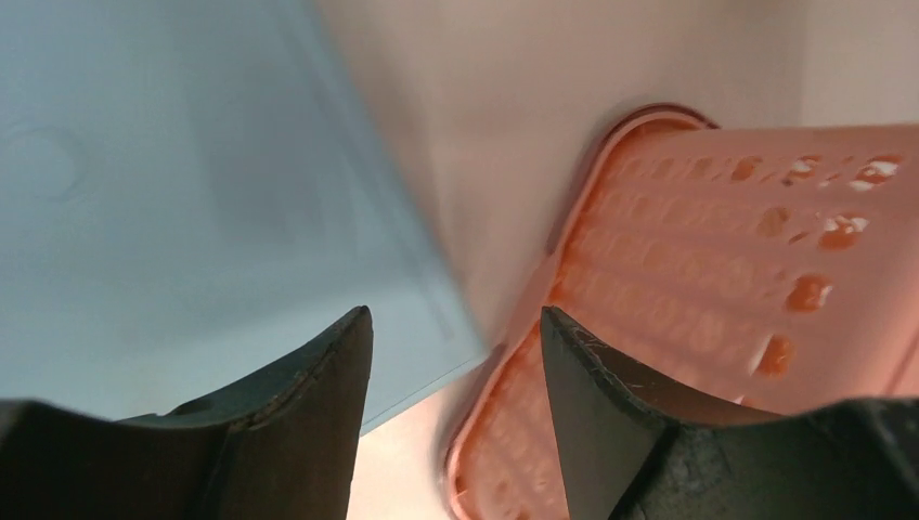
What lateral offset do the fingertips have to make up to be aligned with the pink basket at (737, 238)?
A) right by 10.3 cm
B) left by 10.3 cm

A)

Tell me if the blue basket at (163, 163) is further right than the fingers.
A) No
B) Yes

A)

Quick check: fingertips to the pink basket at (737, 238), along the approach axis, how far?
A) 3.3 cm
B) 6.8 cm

A)

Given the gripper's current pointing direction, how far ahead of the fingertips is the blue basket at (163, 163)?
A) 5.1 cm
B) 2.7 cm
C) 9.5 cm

C)

